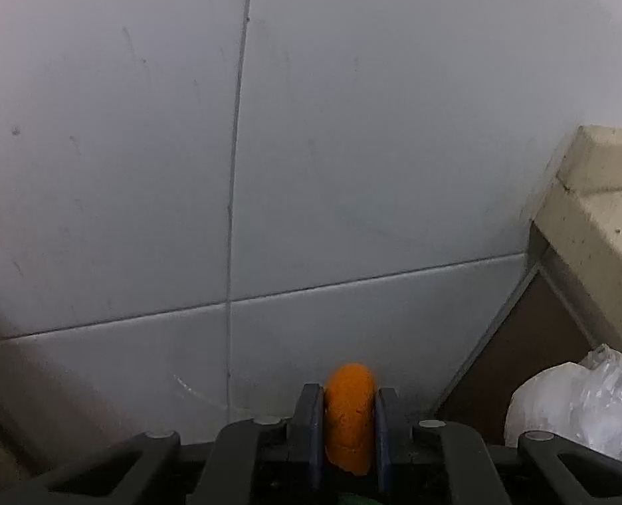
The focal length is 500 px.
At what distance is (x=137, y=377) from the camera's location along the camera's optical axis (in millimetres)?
295

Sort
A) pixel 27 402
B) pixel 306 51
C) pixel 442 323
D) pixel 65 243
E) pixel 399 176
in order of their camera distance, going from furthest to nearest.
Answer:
pixel 442 323
pixel 27 402
pixel 399 176
pixel 65 243
pixel 306 51

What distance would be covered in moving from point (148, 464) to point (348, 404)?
0.238 ft

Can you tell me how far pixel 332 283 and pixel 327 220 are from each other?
52 millimetres

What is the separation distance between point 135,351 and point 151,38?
0.185 meters

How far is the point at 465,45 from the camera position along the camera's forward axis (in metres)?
0.196

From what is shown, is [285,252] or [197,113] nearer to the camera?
[197,113]

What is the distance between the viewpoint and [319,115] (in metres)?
0.203

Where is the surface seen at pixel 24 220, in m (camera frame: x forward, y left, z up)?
(0.187, 0.122, 0.015)

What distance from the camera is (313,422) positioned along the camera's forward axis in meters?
0.114

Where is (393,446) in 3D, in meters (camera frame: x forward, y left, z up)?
(0.104, -0.018, -0.043)

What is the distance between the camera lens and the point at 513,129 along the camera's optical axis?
24.1cm

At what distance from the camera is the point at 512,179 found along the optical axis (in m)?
0.272

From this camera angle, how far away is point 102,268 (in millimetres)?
223

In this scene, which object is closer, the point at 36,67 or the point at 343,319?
the point at 36,67

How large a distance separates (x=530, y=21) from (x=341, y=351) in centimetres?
25.0

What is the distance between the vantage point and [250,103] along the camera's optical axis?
189mm

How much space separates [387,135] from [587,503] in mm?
186

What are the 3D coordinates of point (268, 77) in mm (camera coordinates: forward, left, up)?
(182, 17, 67)

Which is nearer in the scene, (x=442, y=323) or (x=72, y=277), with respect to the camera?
(x=72, y=277)

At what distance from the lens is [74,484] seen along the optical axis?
0.237 ft

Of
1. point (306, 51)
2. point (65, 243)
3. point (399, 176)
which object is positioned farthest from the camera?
point (399, 176)
